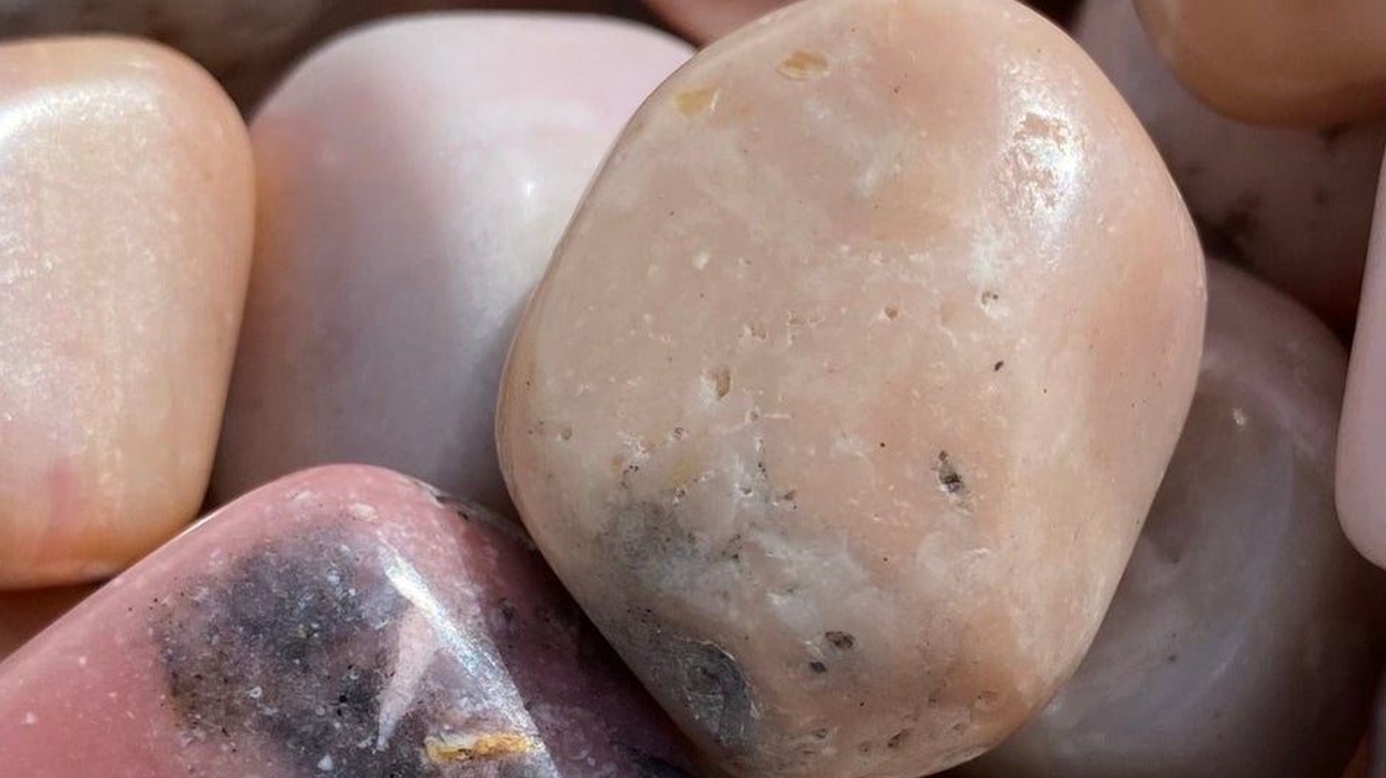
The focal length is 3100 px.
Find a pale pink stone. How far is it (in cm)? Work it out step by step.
Position in the image: (418, 235)
Endpoints: (241, 492), (541, 15)
Size in the image = sqrt((541 - 241)^2 + (492 - 15)^2) = 563 px
Real size: about 1.9 cm
Depth = focal length * real size / size in the image = 3100 * 1.9 / 563 = 10.5 cm
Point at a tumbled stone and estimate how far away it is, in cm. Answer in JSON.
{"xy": [862, 380], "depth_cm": 8.9}
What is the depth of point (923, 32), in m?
0.091
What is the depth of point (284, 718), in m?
0.090
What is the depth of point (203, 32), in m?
0.112
